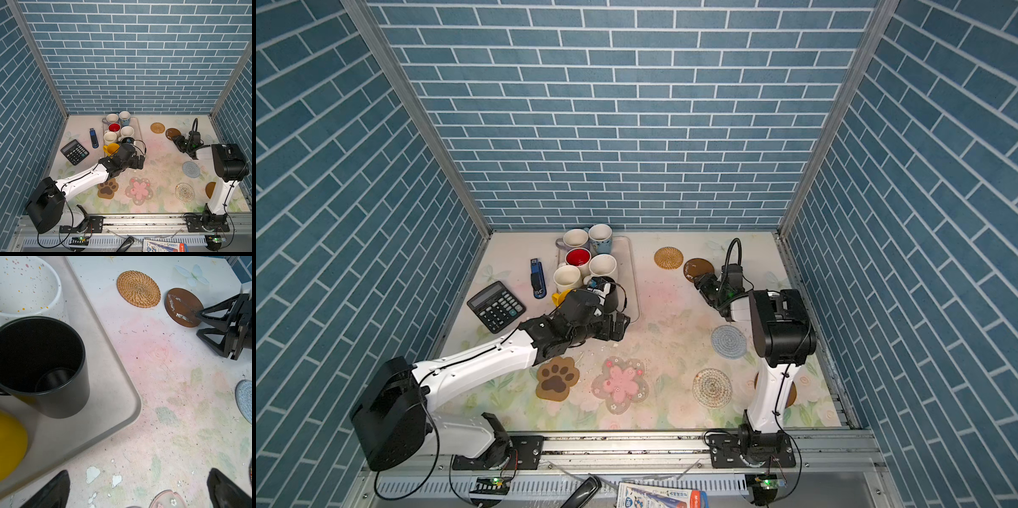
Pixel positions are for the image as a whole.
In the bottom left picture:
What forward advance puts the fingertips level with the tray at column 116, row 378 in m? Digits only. 0.174
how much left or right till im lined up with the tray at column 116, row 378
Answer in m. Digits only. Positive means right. -0.036
